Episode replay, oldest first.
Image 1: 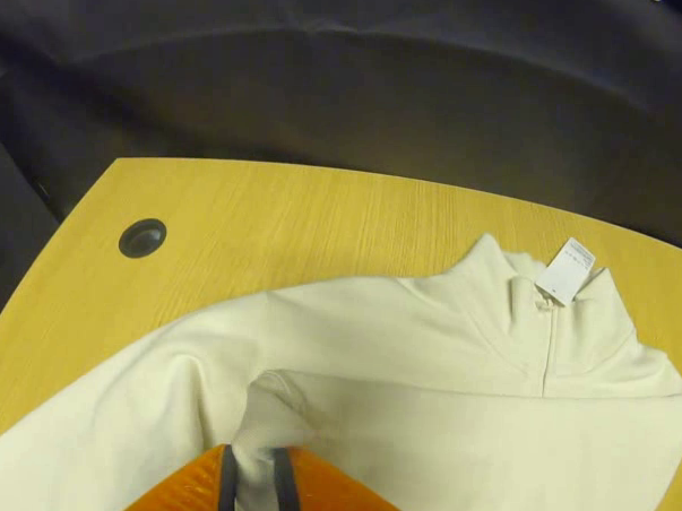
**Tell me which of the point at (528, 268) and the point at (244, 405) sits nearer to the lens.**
the point at (244, 405)

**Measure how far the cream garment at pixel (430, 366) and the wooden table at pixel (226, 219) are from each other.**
24.4 cm

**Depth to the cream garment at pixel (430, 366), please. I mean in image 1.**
24.4 cm

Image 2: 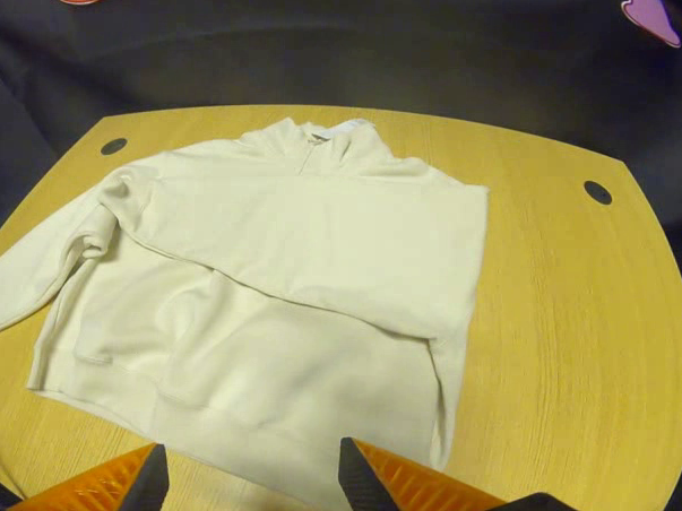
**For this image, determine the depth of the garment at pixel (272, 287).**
34.8 cm

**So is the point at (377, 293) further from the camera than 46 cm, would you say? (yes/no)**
no

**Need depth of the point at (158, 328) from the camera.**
30.7 cm

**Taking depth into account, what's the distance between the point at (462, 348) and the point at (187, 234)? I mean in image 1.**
27.6 cm

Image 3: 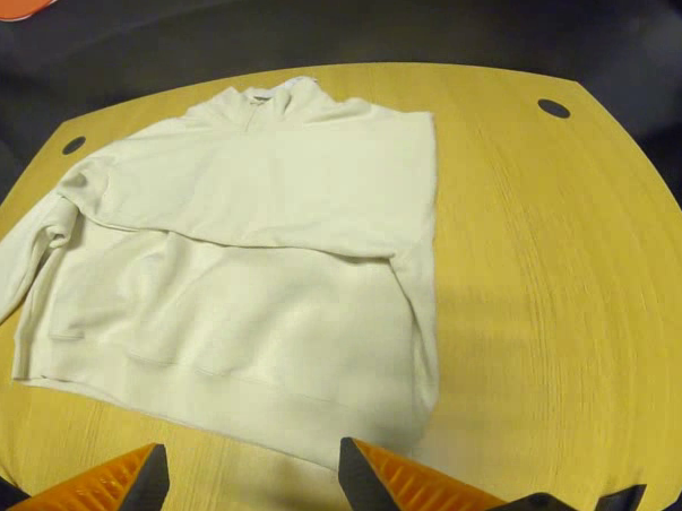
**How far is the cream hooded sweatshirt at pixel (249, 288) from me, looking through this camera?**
29.4 cm

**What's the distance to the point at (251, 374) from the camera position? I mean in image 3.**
25.8 cm

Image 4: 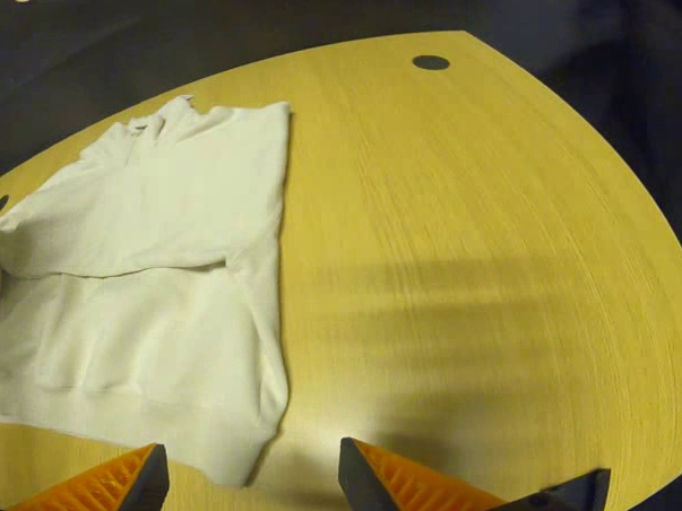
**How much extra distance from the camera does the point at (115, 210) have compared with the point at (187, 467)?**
15.9 cm

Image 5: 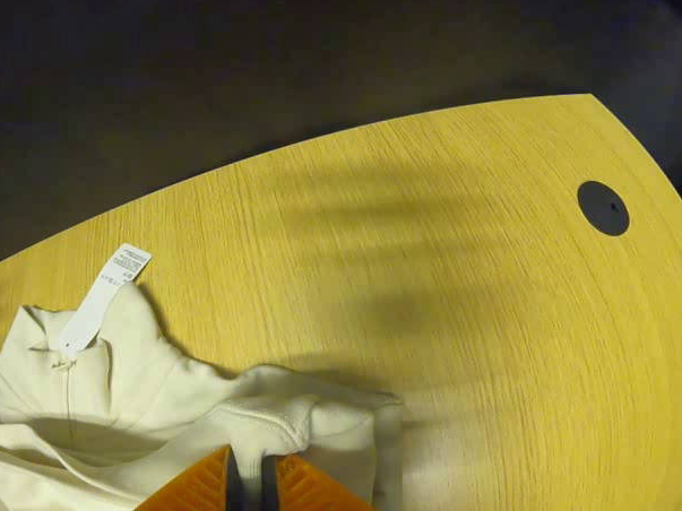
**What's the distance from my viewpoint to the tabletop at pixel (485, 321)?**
22.3 cm

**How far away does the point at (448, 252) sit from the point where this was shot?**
24.8 cm

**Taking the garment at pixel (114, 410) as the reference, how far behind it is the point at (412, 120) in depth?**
11.6 cm

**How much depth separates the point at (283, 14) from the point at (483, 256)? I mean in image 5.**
7.0 cm

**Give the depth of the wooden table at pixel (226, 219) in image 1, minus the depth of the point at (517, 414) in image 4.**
13.8 cm

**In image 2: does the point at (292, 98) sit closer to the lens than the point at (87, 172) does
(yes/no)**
no

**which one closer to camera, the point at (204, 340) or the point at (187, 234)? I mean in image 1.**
the point at (204, 340)

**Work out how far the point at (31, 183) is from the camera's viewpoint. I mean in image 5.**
21.4 cm

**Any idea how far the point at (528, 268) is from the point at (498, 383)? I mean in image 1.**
12.5 cm

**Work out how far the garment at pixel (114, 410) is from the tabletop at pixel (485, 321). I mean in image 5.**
26.5 cm

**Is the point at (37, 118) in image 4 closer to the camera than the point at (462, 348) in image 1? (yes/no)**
no

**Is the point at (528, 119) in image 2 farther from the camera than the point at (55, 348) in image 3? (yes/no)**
yes

